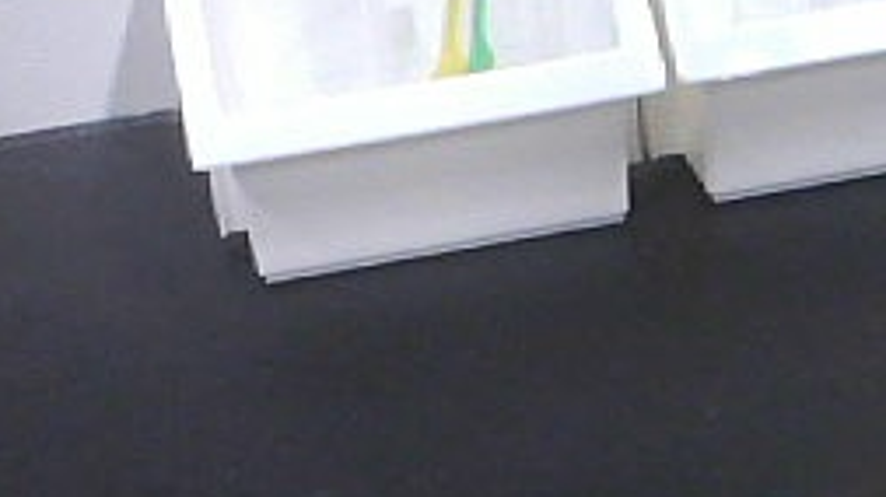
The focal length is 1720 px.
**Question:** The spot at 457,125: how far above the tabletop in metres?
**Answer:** 0.056

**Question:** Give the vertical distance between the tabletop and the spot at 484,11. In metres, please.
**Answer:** 0.052

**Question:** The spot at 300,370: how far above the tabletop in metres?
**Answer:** 0.000

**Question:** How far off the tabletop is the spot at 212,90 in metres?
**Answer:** 0.074

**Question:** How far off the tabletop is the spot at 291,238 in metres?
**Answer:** 0.017

